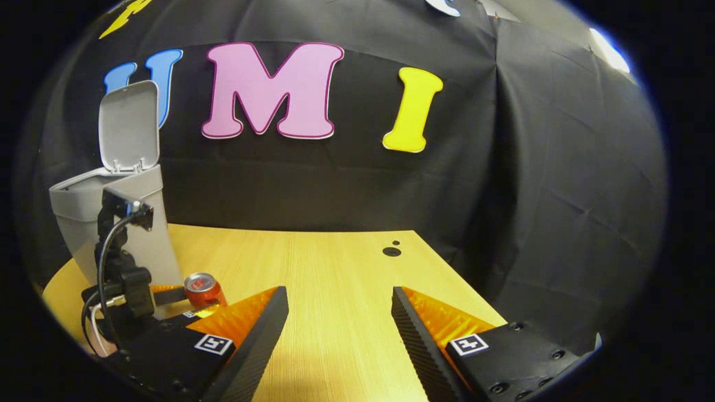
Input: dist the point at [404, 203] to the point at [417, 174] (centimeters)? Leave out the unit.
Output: 12.7
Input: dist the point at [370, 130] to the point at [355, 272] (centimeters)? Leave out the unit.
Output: 45.3
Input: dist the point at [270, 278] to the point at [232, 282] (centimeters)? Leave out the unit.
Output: 9.1
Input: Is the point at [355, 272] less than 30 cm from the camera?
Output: no
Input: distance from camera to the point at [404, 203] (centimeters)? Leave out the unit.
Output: 78.1
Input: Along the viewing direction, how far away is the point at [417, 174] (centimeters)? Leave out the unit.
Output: 74.0
